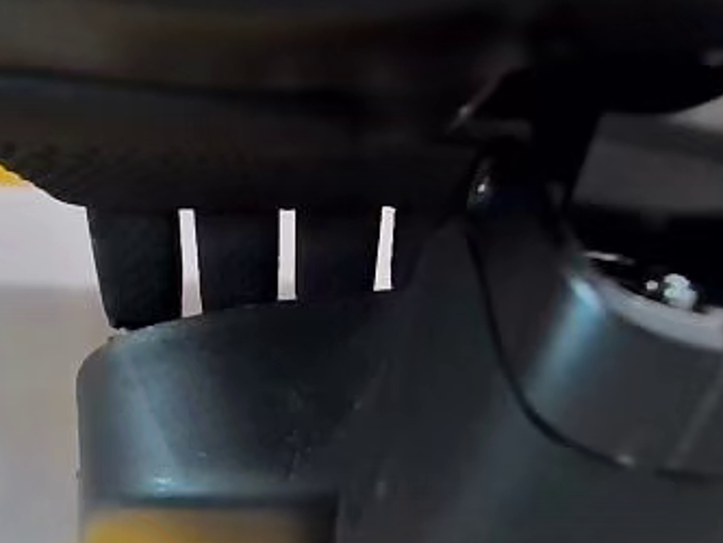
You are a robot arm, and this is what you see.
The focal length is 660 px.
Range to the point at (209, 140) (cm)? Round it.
6
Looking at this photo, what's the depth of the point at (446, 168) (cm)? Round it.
8
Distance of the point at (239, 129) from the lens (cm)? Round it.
6
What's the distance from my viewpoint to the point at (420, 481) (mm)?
70
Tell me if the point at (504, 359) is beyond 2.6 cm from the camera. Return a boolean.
True
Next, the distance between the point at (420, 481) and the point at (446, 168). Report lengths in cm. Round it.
3
